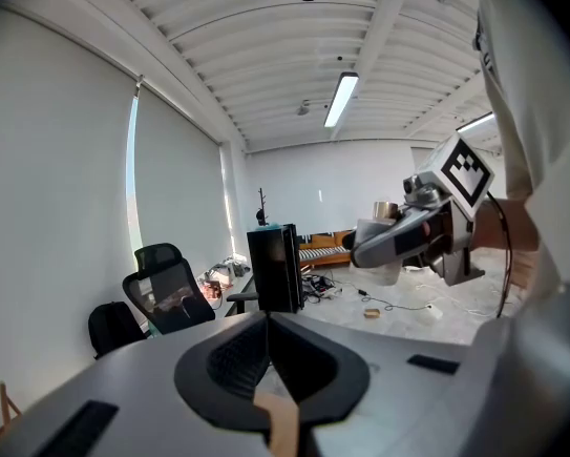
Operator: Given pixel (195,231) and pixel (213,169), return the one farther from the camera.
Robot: pixel (213,169)
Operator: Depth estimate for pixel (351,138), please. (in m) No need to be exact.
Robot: 3.4 m
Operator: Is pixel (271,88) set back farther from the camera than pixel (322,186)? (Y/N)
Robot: N
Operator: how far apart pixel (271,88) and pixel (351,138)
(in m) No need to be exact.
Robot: 2.3 m
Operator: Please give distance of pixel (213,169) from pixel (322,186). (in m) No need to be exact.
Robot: 2.4 m
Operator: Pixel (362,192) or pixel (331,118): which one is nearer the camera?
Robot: pixel (331,118)
